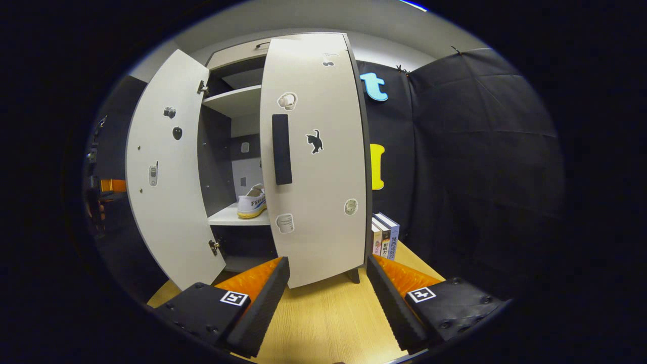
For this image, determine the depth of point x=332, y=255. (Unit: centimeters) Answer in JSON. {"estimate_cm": 41.5}
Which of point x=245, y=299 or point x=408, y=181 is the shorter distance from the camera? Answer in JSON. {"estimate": "point x=245, y=299"}
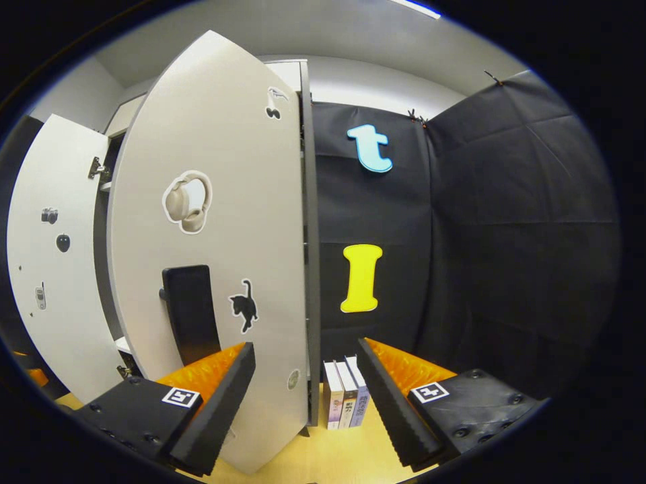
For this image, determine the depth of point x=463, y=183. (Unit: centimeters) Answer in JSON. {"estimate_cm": 75.1}
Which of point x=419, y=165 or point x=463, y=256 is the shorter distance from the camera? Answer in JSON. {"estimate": "point x=463, y=256"}
